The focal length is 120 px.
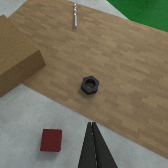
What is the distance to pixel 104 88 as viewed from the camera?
24.6 cm

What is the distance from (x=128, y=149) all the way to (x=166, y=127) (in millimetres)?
81

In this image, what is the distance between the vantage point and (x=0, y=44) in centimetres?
21.4

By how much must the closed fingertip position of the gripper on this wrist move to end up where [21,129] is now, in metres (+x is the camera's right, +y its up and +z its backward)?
(-0.121, -0.032, -0.059)

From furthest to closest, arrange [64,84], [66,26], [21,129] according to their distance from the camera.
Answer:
[66,26], [64,84], [21,129]

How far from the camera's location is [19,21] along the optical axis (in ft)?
1.034

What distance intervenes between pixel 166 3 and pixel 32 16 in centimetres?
205.1

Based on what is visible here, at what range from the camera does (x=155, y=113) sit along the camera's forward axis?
232mm

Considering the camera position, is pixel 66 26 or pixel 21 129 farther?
pixel 66 26

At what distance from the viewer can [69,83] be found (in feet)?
0.811

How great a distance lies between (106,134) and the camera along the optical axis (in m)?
0.212

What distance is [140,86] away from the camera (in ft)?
0.830

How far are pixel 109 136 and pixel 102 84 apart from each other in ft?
0.323

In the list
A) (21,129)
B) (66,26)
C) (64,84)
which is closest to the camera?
(21,129)

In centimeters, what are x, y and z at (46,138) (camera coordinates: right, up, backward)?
(-5.8, -8.5, -18.2)

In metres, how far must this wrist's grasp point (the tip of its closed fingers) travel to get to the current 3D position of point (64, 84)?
0.121

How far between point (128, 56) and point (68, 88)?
16.0 centimetres

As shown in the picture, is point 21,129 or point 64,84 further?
point 64,84

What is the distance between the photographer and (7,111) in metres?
0.217

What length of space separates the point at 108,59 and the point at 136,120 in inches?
5.49

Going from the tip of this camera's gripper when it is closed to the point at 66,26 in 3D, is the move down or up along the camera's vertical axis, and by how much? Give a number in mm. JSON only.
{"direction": "up", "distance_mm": 205}

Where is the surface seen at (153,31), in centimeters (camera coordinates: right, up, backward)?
(17.9, 13.6, -32.2)

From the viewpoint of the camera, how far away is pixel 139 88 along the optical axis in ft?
0.825

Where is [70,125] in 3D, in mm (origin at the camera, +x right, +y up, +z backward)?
(-25, -75, -214)

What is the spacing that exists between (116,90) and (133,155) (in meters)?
0.115
